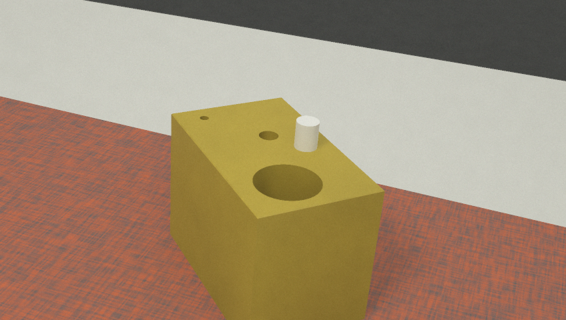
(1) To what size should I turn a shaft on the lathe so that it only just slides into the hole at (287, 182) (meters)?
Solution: 0.030 m.
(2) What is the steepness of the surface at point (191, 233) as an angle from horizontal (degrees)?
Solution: 90 deg.
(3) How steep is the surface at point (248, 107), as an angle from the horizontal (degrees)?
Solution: 0 deg.
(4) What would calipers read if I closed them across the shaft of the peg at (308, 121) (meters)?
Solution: 0.011 m.
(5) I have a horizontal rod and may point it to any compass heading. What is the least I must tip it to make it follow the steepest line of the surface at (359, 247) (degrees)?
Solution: 90 deg.
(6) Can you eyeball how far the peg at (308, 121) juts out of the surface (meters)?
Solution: 0.013 m.
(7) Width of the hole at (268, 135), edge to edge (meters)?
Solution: 0.009 m.
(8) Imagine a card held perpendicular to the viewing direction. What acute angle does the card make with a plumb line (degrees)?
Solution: 29 deg.
